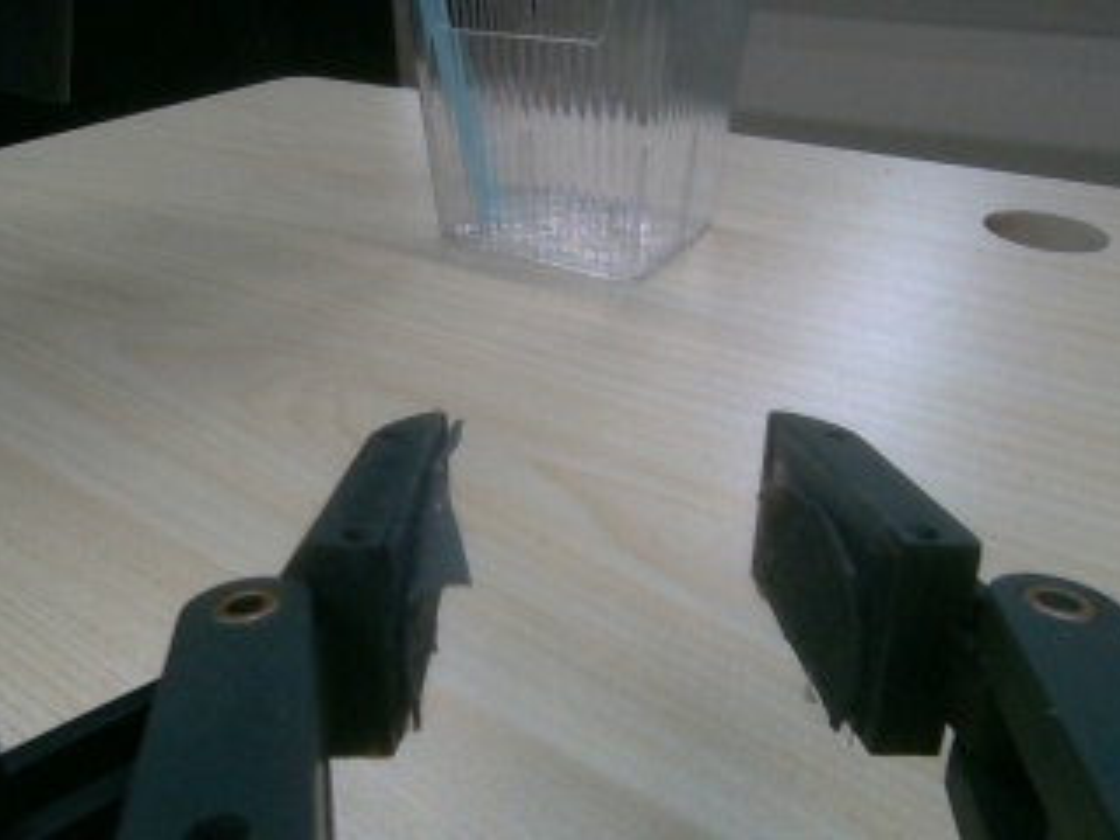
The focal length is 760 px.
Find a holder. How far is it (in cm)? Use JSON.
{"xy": [575, 124], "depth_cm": 26.7}
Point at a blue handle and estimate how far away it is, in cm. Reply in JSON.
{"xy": [460, 106], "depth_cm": 29.1}
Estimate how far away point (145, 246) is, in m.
0.33
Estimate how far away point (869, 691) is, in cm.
7.5
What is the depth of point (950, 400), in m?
0.23
